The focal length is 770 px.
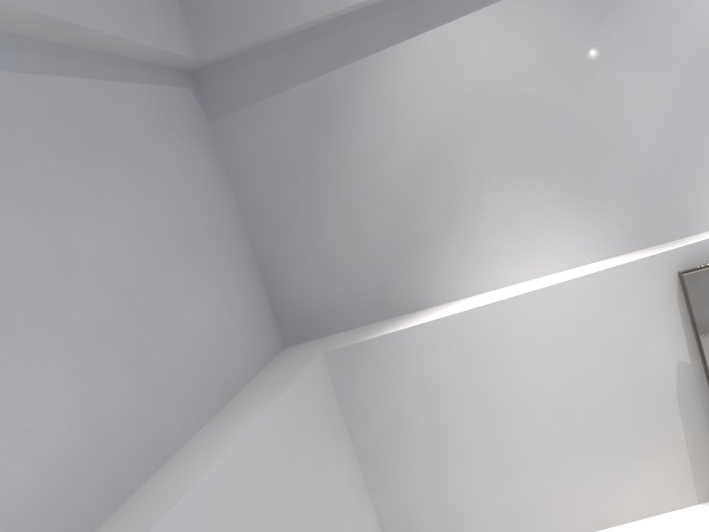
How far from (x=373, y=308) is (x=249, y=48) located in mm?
1055

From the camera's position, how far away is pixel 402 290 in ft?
9.38

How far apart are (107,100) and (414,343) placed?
124 cm

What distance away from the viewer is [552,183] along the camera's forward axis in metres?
2.69

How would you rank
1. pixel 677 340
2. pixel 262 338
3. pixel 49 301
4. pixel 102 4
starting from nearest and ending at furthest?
pixel 49 301
pixel 102 4
pixel 677 340
pixel 262 338

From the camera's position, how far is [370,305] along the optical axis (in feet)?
9.49

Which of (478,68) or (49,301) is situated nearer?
(49,301)

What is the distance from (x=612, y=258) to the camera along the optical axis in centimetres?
268

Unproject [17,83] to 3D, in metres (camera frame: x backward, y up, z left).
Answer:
(-1.80, 0.42, 0.78)

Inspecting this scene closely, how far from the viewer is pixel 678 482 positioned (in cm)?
262

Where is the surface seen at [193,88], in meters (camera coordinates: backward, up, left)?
(-2.85, 0.65, 0.59)

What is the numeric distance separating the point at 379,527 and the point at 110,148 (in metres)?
1.59

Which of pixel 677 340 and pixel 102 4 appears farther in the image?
pixel 677 340

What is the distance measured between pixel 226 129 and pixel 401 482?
4.74 feet

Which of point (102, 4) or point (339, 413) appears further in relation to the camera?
point (339, 413)

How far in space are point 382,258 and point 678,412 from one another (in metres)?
1.17

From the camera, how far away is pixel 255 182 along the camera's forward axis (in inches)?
114

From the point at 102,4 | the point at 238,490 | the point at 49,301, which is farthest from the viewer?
the point at 102,4

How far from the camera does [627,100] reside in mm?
2603

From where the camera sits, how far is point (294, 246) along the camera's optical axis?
2.91 metres

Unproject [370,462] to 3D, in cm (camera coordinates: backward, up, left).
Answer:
(-270, -70, -6)

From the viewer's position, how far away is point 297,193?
9.43 feet

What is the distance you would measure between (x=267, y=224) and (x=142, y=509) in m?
1.45
